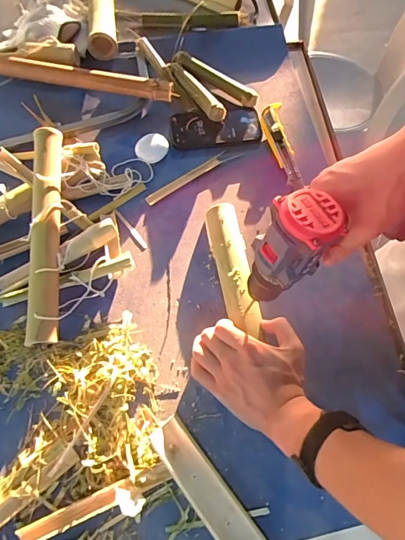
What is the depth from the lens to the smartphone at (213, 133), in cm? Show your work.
Edge pixels: (170, 133), (260, 123)
True span across the view ~ 15.0 cm
Span in pixels = sqrt((260 - 170)**2 + (133 - 123)**2) = 91 px
Focal length ~ 380 px
Depth = focal length * true span / span in pixels = 380 * 15.0 / 91 = 62.6 cm
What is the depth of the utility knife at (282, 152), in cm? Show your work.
Edge pixels: (269, 105), (293, 190)
True span across the view ~ 14.1 cm
Span in pixels = sqrt((293 - 269)**2 + (190 - 105)**2) = 88 px
Depth = focal length * true span / span in pixels = 380 * 14.1 / 88 = 60.9 cm
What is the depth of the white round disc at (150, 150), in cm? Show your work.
Edge pixels: (134, 148), (169, 148)
True span across the view ~ 5.5 cm
Span in pixels = 169 - 134 = 35 px
Depth = focal length * true span / span in pixels = 380 * 5.5 / 35 = 59.7 cm
